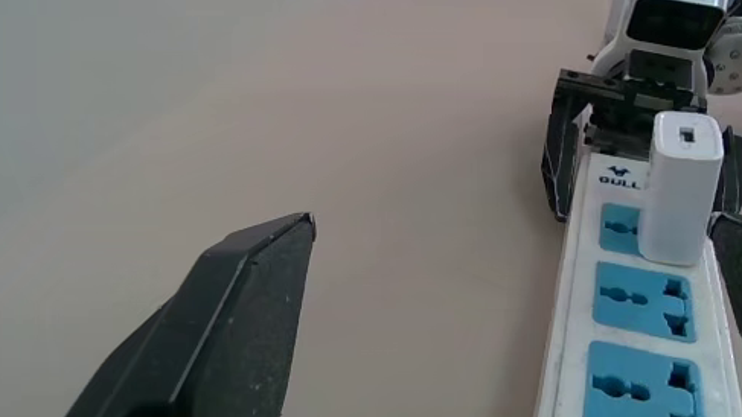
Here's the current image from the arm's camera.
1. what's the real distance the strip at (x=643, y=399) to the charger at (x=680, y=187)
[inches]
Approx. 2.9 inches
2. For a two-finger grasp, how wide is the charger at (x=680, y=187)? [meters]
Approx. 0.023 meters
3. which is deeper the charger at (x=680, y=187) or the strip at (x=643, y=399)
The charger
